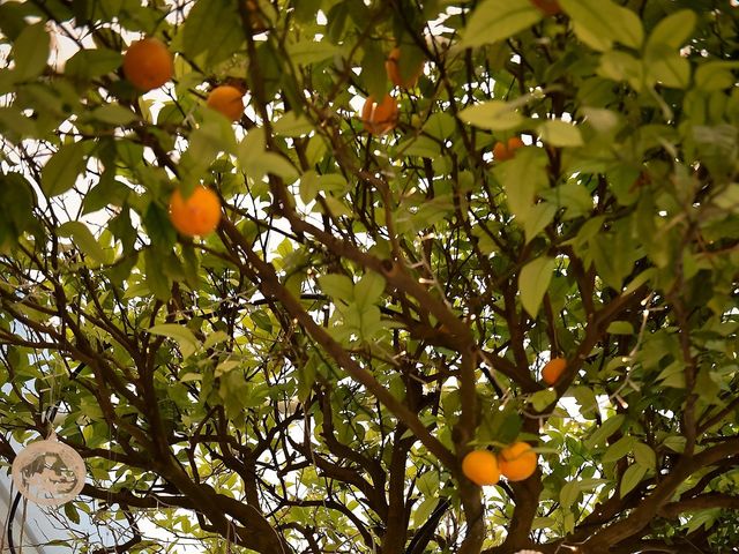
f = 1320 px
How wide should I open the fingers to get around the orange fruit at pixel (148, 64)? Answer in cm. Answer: 6.8 cm
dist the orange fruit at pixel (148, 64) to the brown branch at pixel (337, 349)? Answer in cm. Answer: 47.2 cm
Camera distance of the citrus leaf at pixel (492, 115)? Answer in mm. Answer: 1477 mm
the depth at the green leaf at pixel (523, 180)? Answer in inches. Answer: 63.9 in
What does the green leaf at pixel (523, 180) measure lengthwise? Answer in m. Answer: 0.093 m
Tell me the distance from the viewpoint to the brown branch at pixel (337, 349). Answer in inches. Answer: 73.1 in
